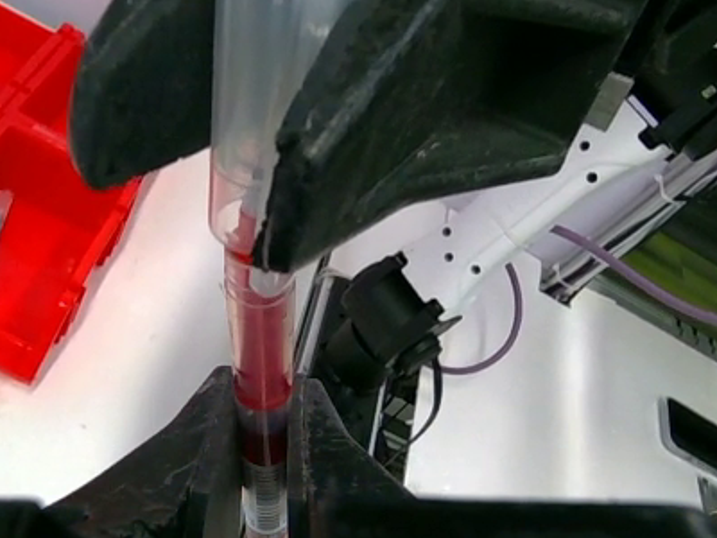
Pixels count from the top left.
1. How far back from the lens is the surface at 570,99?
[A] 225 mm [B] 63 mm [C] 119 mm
[C] 119 mm
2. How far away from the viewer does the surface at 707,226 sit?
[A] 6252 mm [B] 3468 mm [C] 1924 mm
[B] 3468 mm
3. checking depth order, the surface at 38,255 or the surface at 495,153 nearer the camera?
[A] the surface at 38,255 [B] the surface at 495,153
[B] the surface at 495,153
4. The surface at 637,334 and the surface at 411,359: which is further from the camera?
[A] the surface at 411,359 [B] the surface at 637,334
[B] the surface at 637,334
